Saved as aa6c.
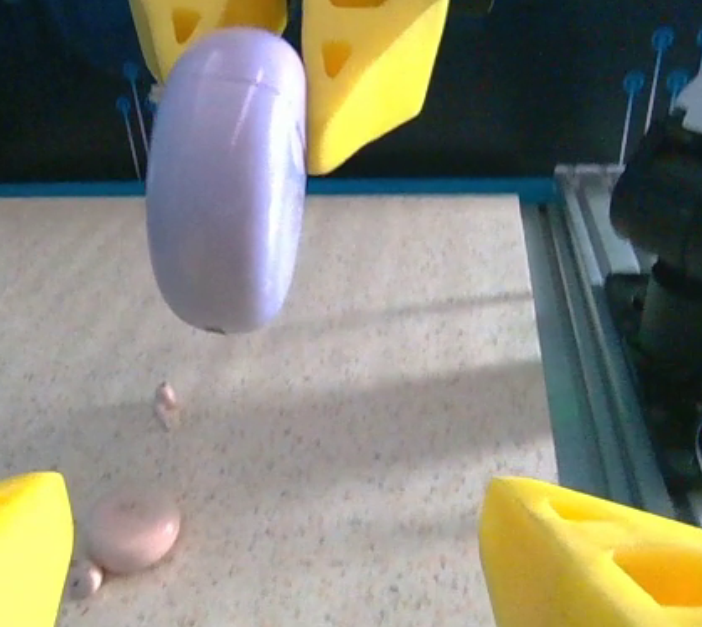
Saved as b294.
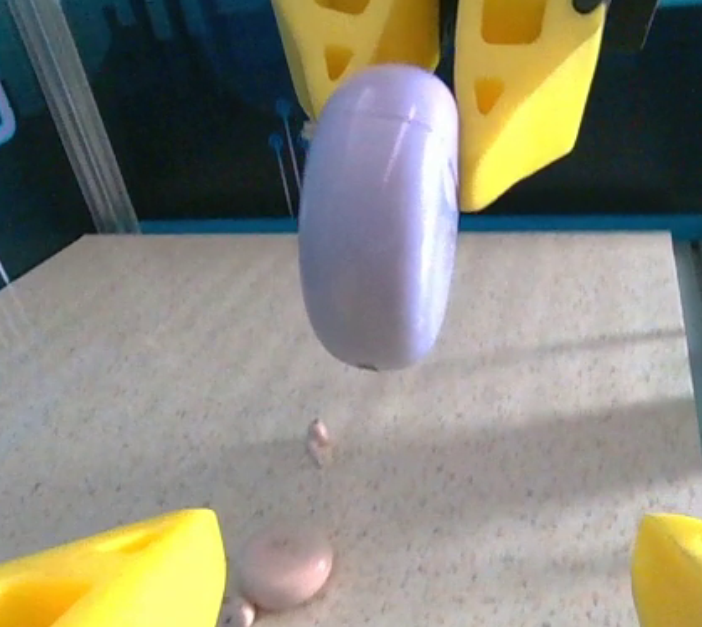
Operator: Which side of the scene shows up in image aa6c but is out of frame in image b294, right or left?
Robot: right
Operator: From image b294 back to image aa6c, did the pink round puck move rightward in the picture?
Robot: no
